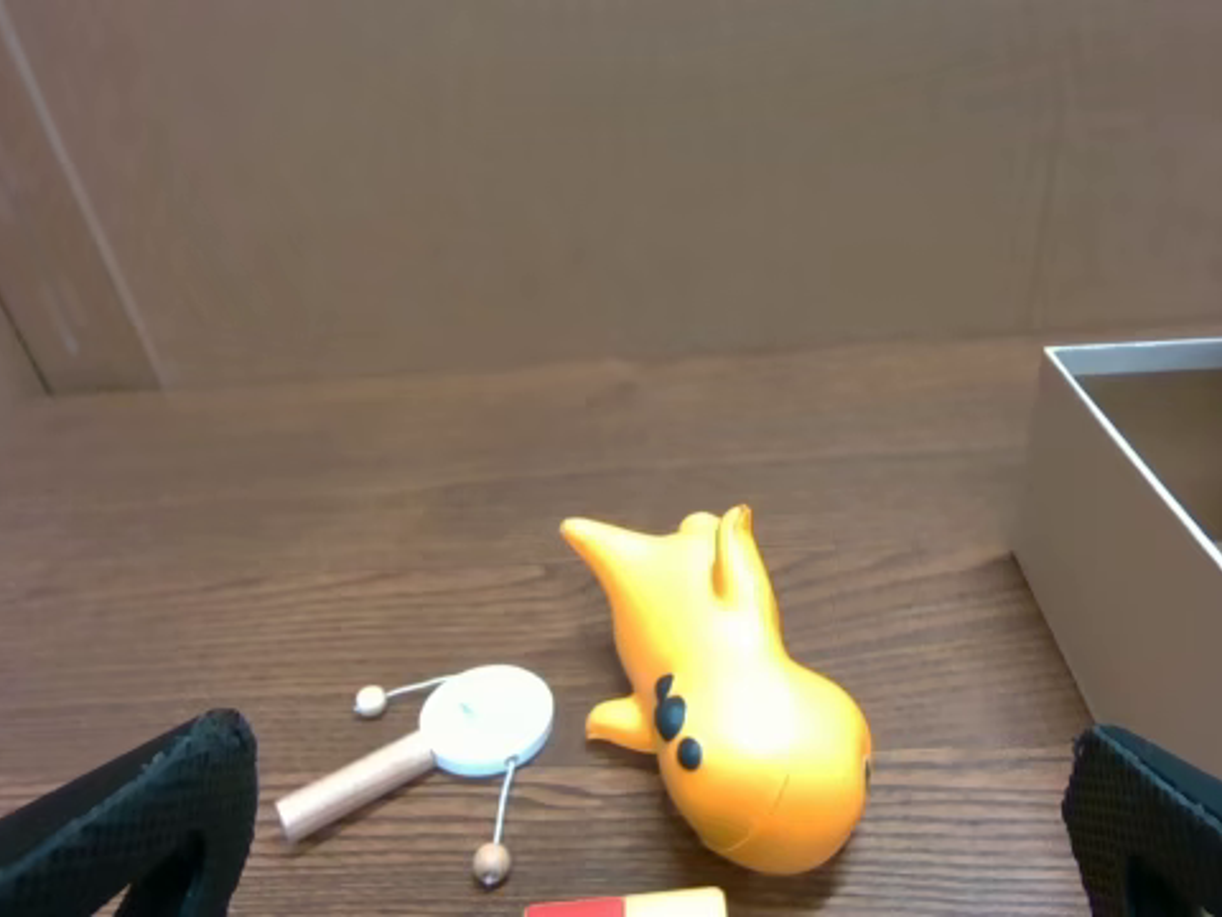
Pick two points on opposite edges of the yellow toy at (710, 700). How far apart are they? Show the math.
Physical size ≈ 13.7 cm
Endpoints: (616, 528), (804, 869)
Size in the image = √((804 − 616)² + (869 − 528)²) = 389 px
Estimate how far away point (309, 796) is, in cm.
27.8
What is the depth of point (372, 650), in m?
0.363
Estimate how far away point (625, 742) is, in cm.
29.5
